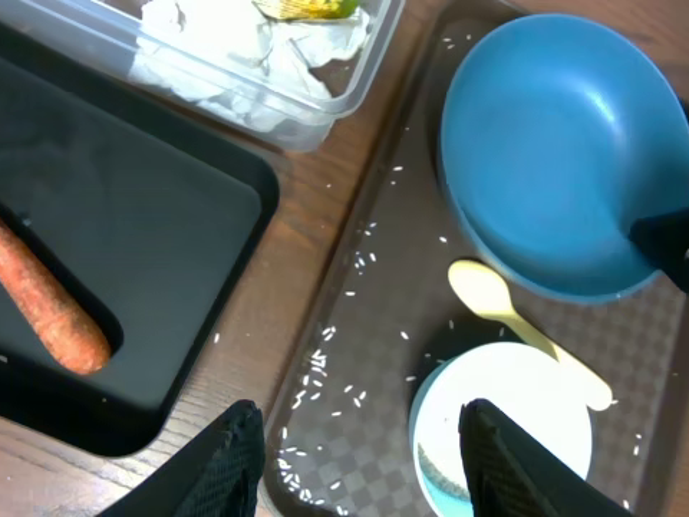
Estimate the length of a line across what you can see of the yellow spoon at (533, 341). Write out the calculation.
Real size ≈ 16.0 cm
Edges: (455, 263), (602, 410)
Size in pixels = √((602 - 455)² + (410 - 263)²) = 208 px
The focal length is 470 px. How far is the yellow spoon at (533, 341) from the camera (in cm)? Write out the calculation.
Distance = focal length × real size / size in pixels = 470 × 16.0 / 208 = 36.2 cm
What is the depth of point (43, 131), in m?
0.290
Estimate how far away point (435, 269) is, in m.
0.337
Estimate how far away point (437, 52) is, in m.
0.359
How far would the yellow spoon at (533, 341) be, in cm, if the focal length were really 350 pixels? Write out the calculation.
Distance = focal length × real size / size in pixels = 350 × 16.0 / 208 = 26.9 cm
